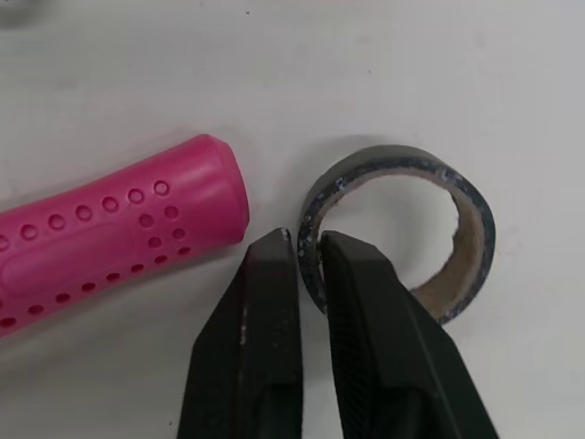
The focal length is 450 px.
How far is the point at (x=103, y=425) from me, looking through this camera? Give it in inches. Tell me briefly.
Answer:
I'd estimate 3.6 in.
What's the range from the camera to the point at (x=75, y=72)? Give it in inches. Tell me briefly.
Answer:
The depth is 3.2 in.
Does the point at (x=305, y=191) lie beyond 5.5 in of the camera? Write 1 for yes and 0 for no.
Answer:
0
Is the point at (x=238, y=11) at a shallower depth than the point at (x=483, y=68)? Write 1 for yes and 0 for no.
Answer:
1
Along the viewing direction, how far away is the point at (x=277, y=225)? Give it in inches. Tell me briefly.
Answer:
3.9 in.
